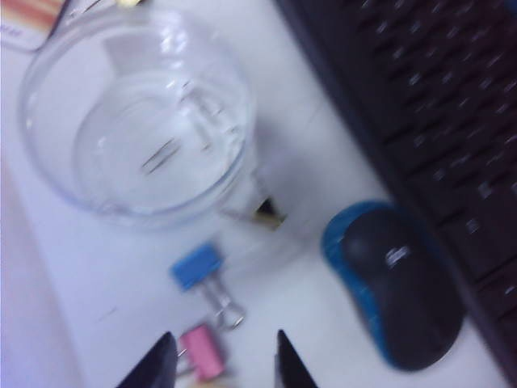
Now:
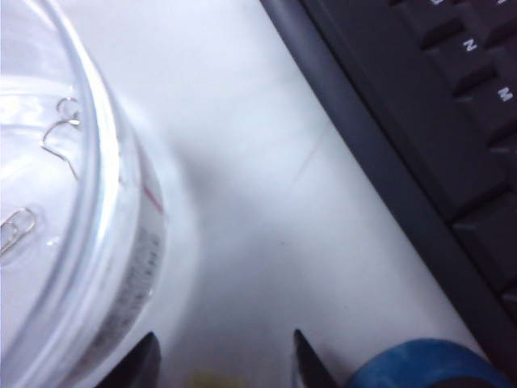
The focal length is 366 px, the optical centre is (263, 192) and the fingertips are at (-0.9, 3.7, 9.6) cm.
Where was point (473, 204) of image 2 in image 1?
[395, 135]
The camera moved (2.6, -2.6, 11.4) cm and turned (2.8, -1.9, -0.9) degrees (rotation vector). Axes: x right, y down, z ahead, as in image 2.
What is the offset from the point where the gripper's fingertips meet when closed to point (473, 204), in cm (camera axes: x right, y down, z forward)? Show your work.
In image 1: (395, 135)
Lens distortion: small
Corrected for the turn = (395, 135) rotated by (-2.8, 1.9, 0.9) degrees = (409, 155)
Shift in x = 409 - 473 = -64 px
Pixels from centre = 409 - 263 = 146 px
Depth = (focal length * move right - pixels from centre * move ahead) / shift = (366 * 2.6 - 146 * 11.4) / (-64) = (951.6 - 1664.4) / (-64) = -712.8 / (-64) = 11.1 cm
Right of the camera = (x - centre x) * depth / focal length = (473 - 263) * 11.1 / 366 = 6.4 cm
Down from the camera = (y - centre y) * depth / focal length = (204 - 192) * 11.1 / 366 = 0.4 cm
Offset = (right, down, depth) - fingertips = (6.4, 0.4, 11.1) - (-0.9, 3.7, 9.6) = (7.3, -3.3, 1.5) cm
Between the fingers? no
